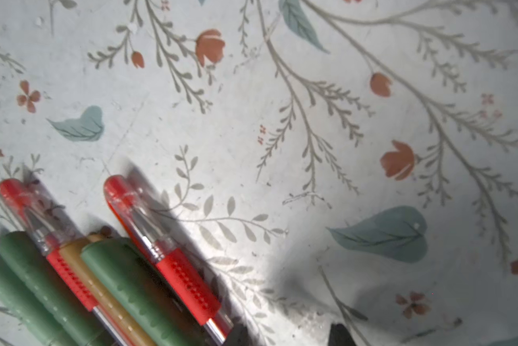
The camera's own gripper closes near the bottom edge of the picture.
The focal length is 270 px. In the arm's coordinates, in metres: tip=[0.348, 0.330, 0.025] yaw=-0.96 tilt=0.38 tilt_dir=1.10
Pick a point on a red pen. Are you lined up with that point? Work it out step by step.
Red pen: at (159, 246)
Where the gripper would land: (299, 318)
Error right in the image ≈ -0.056 m
Error up in the image ≈ 0.027 m
Image right, in the arm's axes = (cos(yaw), sin(yaw)) = (cos(-0.96), sin(-0.96)) = (0.574, -0.819)
Image up, in the arm's axes = (-sin(yaw), cos(yaw)) = (0.819, 0.574)
Move = error right · image right + error up · image up = -0.056 · (0.574, -0.819) + 0.027 · (0.819, 0.574) = (-0.010, 0.061) m
Goal = tip + move = (0.348, 0.330) + (-0.010, 0.061) = (0.338, 0.391) m
Distance to move = √((-0.010)² + 0.061²) = 0.062 m
Lined up (within 0.02 m)? 0.062 ≥ 0.02, so no
